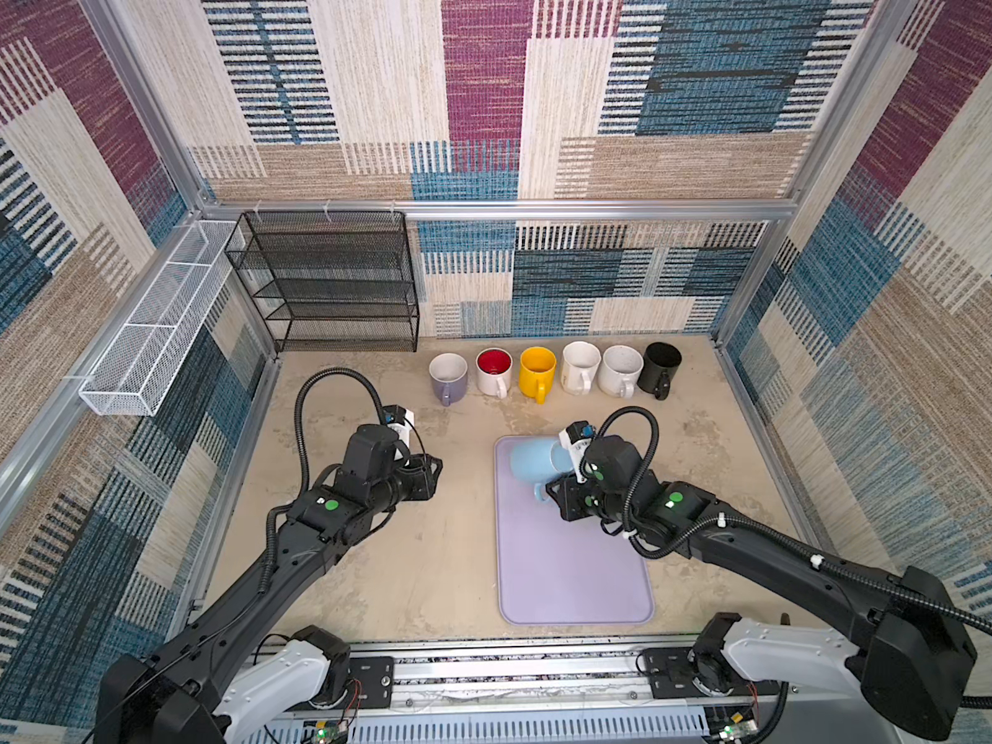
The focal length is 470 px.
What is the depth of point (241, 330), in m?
1.14
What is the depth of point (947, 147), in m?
0.66
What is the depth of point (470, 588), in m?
0.84
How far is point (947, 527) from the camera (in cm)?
67.4
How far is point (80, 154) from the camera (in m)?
0.68
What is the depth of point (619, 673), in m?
0.77
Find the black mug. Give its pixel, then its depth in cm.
(661, 359), 107.0 cm
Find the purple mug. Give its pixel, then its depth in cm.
(448, 370), 109.7 cm
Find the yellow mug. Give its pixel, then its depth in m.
(538, 363), 1.092 m
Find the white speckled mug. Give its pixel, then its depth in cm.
(622, 364), 111.1 cm
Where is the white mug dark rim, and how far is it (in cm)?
(494, 364), 110.3 cm
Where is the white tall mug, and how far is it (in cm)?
(581, 358), 107.8 cm
